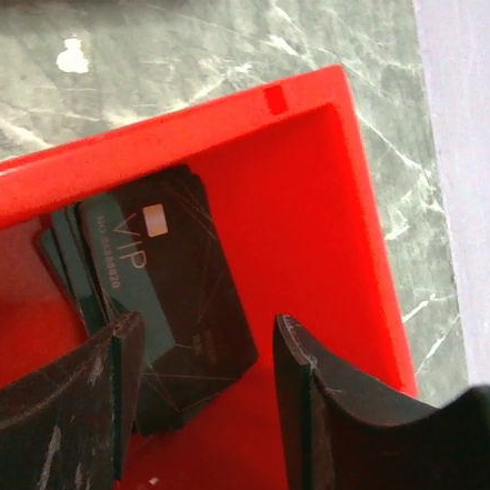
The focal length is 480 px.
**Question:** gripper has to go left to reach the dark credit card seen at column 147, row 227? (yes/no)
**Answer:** Yes.

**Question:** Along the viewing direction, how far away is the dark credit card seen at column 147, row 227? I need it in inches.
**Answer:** 6.9 in.

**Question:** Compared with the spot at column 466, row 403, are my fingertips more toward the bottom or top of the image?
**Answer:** Top.

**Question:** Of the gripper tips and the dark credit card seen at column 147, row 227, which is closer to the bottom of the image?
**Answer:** The gripper tips.

